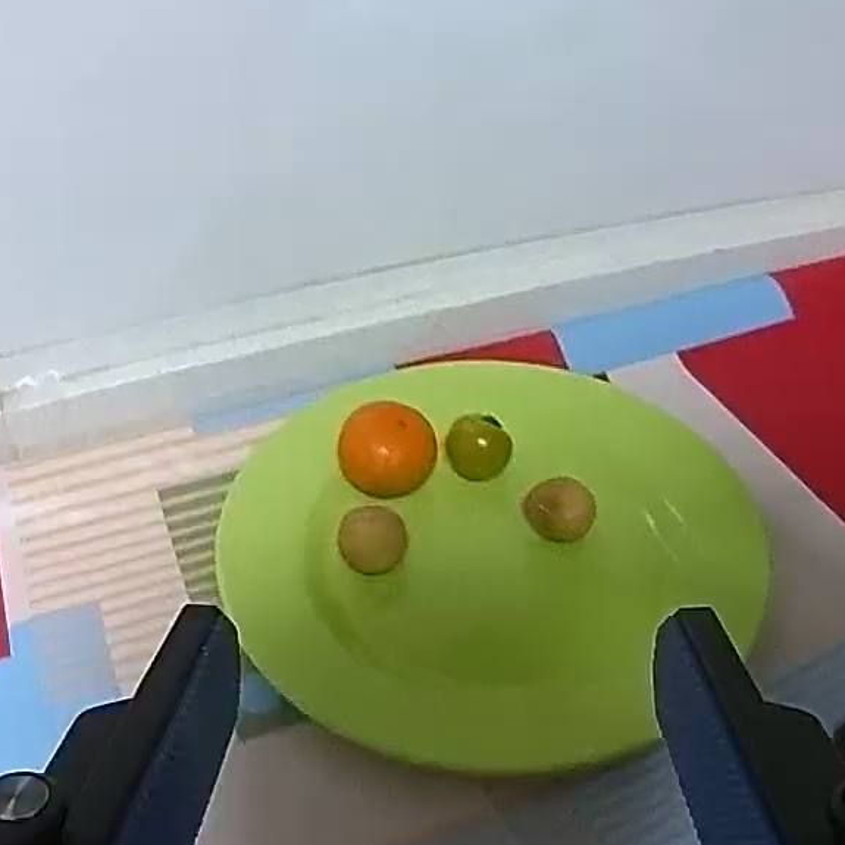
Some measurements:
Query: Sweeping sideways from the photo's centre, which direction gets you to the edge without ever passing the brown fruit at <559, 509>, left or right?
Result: left
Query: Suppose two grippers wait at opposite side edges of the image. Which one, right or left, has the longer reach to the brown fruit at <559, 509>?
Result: left
